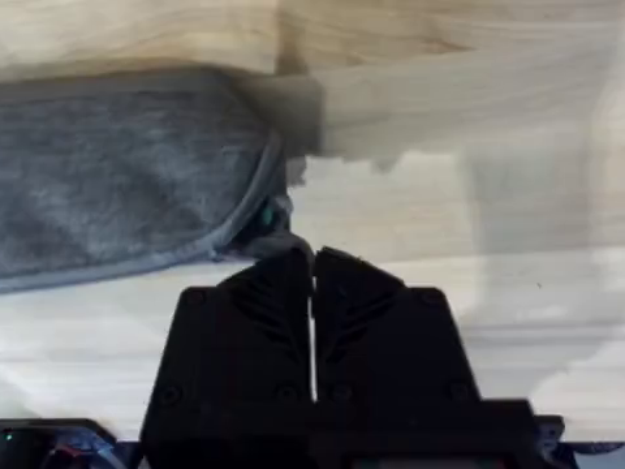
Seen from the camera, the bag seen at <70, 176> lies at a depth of 192 mm.
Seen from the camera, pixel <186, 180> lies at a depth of 193 mm.
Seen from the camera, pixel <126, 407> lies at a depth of 512 mm.
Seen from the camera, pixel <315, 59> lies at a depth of 211 mm.
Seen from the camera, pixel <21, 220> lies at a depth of 191 mm.
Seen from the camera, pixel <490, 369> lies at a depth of 404 mm.
